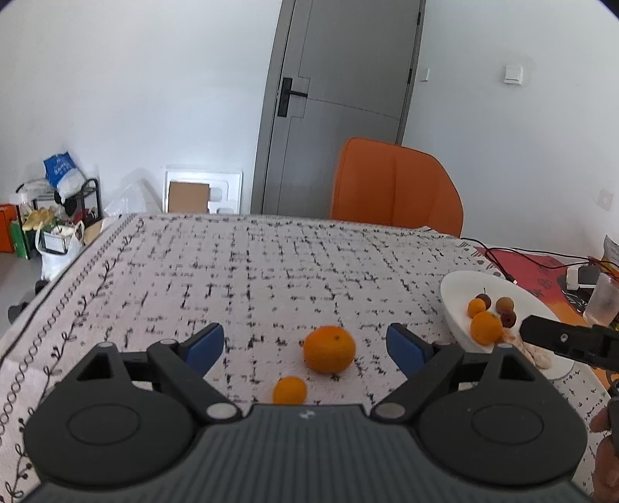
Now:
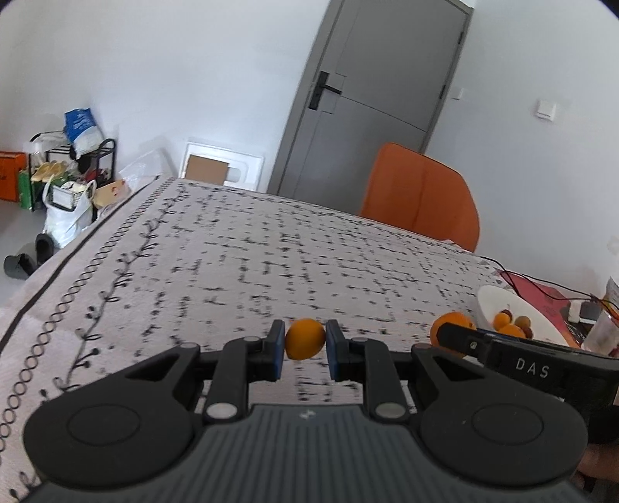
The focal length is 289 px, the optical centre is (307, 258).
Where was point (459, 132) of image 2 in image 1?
[432, 113]
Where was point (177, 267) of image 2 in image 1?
[126, 303]
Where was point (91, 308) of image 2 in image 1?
[55, 348]
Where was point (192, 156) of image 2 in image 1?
[171, 182]
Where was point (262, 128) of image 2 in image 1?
[236, 144]
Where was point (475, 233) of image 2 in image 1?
[458, 214]
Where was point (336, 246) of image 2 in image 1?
[288, 256]
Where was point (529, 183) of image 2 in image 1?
[509, 153]
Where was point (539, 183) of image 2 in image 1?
[518, 151]
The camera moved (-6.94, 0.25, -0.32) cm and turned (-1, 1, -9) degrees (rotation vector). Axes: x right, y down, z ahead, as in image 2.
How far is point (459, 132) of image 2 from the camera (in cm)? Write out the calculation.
In image 1: (432, 113)
Lens distortion: too large to triangulate
Depth ≈ 134.7 cm
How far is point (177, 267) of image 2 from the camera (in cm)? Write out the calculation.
In image 1: (126, 303)
Lens distortion: too large to triangulate
Depth ≈ 24.4 cm
